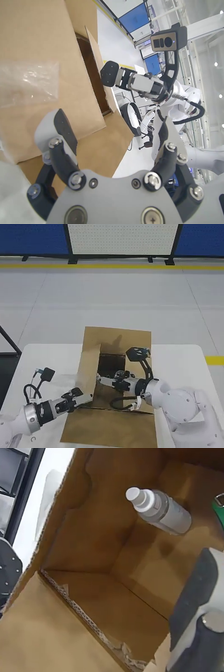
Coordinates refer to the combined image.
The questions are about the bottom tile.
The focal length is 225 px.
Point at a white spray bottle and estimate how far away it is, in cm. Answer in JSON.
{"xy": [159, 512], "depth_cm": 26.2}
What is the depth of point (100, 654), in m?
0.208
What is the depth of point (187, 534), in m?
0.325
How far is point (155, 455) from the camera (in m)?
0.337
